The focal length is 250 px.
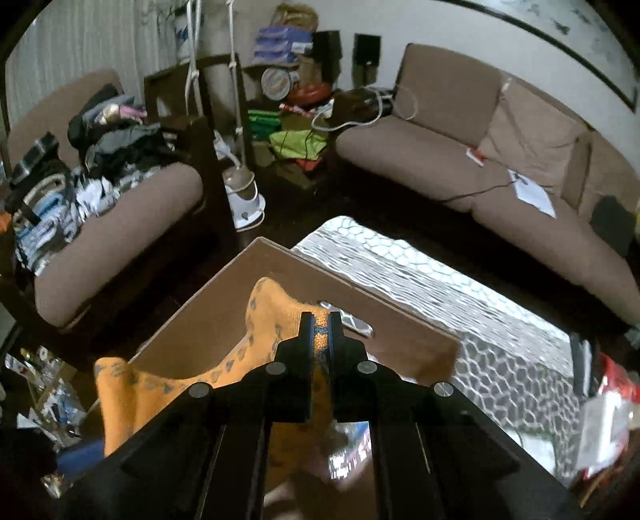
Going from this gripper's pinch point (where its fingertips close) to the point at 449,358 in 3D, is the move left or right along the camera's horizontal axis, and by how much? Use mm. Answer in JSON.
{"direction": "right", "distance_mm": 130}

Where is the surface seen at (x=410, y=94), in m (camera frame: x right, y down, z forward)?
(0.507, -0.901, 1.079)

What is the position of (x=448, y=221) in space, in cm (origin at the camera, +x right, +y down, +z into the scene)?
(50.6, -14.2, 86.0)

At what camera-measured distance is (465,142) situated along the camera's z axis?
3.315 ft

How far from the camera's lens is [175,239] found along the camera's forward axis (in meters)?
0.73

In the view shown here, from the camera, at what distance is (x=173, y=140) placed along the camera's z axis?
671 millimetres

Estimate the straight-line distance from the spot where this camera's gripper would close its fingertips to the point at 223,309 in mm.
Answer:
207

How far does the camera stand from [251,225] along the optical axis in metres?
1.13

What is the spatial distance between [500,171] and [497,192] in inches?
9.05

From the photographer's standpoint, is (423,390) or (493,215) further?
(493,215)

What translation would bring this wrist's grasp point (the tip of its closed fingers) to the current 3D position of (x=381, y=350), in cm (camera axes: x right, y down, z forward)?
(8.2, 8.4, 17.0)

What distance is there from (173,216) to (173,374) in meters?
0.57

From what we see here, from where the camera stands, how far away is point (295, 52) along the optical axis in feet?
3.76

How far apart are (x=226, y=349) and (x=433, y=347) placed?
0.28 metres

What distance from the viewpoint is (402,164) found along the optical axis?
0.85 m

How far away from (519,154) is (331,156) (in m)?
0.94

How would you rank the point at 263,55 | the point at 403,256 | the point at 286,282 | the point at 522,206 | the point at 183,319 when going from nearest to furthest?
the point at 183,319 → the point at 286,282 → the point at 403,256 → the point at 522,206 → the point at 263,55

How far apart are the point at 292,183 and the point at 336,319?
134.9cm

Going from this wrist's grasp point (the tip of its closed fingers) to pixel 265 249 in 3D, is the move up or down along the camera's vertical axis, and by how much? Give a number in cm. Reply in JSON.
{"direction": "up", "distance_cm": 4.8}

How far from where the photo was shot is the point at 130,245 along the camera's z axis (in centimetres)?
56.0

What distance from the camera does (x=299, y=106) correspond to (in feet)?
3.84

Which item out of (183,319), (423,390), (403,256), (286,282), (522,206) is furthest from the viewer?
(522,206)

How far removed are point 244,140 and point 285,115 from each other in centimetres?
27.9

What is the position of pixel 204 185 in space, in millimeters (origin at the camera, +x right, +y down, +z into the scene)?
(-382, -243, 747)

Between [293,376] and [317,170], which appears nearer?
[293,376]

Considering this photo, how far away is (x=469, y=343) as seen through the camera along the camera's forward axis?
14.08 inches
